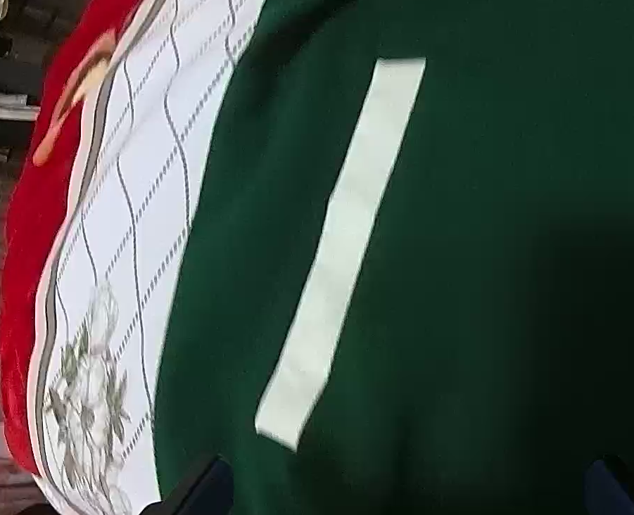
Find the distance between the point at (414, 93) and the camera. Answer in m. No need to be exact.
0.17 m
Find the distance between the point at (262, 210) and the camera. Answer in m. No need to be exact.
0.19 m
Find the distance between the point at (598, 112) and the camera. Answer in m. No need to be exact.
0.13 m
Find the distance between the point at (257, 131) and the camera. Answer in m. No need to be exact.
0.21 m
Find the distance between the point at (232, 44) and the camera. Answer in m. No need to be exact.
0.25 m
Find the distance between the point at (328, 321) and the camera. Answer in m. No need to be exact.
0.16 m
